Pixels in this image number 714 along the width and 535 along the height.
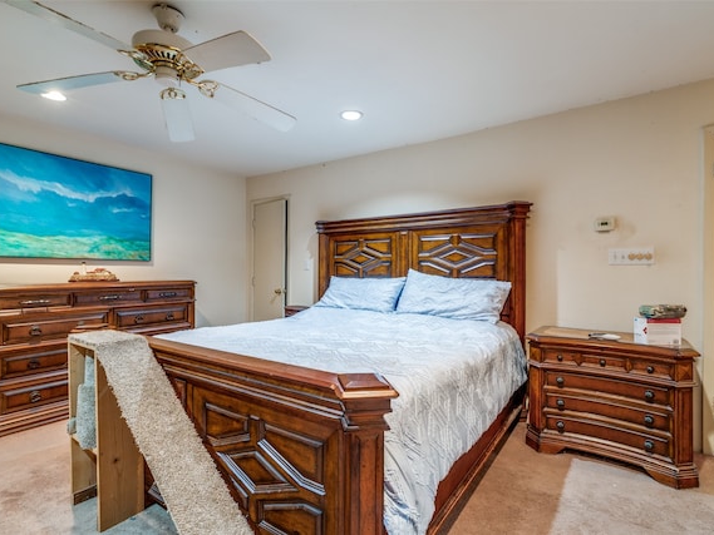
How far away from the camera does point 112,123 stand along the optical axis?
308cm

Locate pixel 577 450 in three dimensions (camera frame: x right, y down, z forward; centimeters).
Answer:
(139, 116, 239)

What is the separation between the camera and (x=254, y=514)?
1269 mm

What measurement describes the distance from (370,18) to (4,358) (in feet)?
10.8

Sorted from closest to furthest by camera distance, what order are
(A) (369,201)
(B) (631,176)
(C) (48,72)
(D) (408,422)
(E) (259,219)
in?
1. (D) (408,422)
2. (C) (48,72)
3. (B) (631,176)
4. (A) (369,201)
5. (E) (259,219)

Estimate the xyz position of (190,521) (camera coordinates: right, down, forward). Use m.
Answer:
(-0.55, 0.83, 1.20)

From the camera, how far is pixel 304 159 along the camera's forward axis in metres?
4.12

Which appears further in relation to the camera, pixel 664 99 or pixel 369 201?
pixel 369 201

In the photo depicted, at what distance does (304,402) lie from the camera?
1077 mm

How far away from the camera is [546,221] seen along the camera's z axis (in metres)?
2.96

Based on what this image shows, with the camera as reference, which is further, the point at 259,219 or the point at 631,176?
the point at 259,219

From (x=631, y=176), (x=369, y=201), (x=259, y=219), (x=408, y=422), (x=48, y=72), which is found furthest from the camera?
(x=259, y=219)

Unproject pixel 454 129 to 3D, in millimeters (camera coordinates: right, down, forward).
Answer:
(840, -1193, 3235)

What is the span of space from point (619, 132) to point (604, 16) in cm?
114

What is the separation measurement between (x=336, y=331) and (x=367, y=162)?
217cm

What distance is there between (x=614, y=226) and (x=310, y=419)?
264cm

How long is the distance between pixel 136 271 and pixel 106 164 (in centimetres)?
107

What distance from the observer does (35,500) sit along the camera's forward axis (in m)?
1.81

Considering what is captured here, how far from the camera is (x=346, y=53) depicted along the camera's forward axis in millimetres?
2075

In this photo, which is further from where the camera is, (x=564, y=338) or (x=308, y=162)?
(x=308, y=162)

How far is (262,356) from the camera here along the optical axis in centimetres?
161

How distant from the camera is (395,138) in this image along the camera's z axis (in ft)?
11.3

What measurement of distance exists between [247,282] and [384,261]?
217cm
